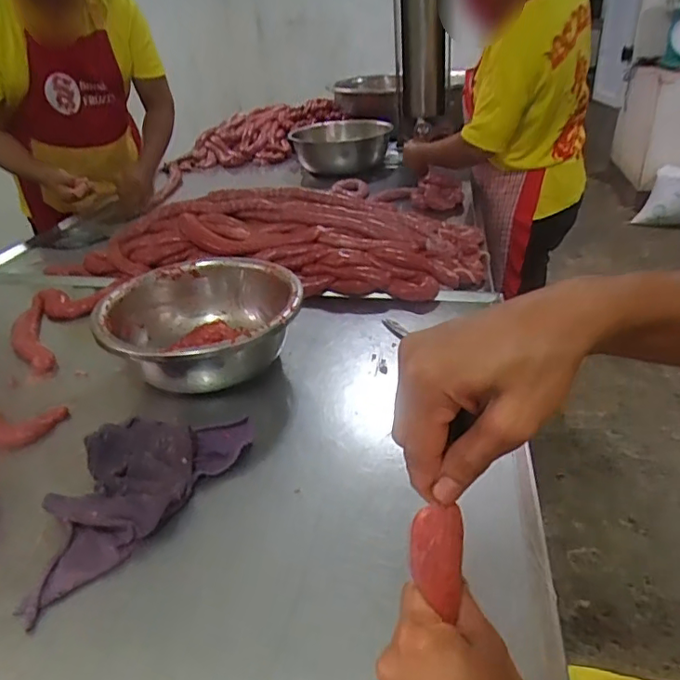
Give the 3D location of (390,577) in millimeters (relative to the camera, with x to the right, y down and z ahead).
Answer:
(48, 226, 531)

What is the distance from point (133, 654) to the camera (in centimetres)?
46.8

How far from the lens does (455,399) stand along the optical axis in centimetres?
28.2

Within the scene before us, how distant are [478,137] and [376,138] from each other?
1.339 ft

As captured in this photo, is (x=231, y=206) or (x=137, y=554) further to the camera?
(x=231, y=206)

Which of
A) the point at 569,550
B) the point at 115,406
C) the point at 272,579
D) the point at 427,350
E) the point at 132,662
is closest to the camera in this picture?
the point at 427,350

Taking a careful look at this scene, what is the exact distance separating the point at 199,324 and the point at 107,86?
0.87 metres

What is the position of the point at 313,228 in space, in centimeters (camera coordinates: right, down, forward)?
(-5.0, -21.0, 105.3)

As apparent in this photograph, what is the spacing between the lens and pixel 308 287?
3.322ft

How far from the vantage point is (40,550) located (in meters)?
0.57

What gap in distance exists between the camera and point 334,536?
0.57m

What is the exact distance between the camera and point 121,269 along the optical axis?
1.07 metres

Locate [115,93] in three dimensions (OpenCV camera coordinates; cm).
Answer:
(-58.3, -64.1, 144.6)

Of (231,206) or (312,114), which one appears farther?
(312,114)

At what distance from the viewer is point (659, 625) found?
50.25 inches

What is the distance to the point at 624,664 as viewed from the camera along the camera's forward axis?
4.036 ft

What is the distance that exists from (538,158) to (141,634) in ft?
4.37

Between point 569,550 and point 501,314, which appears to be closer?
point 501,314

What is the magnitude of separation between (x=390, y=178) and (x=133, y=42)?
786 millimetres

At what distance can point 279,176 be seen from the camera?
2.11 m

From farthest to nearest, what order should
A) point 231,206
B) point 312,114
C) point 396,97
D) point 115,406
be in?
point 312,114 > point 396,97 > point 231,206 > point 115,406

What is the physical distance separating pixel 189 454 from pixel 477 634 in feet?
1.36

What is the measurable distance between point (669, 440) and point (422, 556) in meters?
1.79
